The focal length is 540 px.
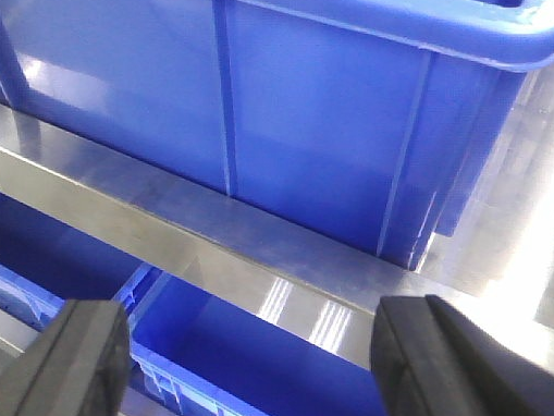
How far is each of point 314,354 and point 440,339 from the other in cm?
72.9

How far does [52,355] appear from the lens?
0.312 ft

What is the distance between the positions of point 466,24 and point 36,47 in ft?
0.915

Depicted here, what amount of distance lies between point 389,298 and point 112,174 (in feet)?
0.903

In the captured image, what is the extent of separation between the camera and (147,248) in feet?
1.171

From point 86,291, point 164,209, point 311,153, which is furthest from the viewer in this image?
point 86,291

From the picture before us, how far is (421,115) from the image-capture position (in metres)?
0.243

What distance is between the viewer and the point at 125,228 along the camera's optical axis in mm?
355

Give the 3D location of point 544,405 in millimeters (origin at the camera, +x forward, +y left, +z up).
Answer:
(76, -36, -27)

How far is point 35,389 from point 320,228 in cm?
24.9

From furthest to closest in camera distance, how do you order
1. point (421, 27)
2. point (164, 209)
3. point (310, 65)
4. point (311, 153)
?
1. point (164, 209)
2. point (311, 153)
3. point (310, 65)
4. point (421, 27)

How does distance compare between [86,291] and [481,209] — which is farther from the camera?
[86,291]

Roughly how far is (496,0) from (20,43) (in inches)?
16.00

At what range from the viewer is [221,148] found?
323 mm

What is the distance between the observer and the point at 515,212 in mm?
352

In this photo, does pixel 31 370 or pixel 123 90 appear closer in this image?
pixel 31 370

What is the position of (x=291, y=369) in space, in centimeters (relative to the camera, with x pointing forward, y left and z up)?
(79.2, -2.0, -23.5)

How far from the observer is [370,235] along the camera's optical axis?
1.013ft

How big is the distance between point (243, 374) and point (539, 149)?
1.758ft

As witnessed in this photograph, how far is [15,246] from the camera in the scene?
92.8 centimetres

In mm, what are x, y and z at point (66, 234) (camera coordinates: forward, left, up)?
(944, 373, -48)

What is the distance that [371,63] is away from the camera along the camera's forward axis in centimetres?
23.5

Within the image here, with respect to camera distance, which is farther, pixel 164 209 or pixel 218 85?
pixel 164 209
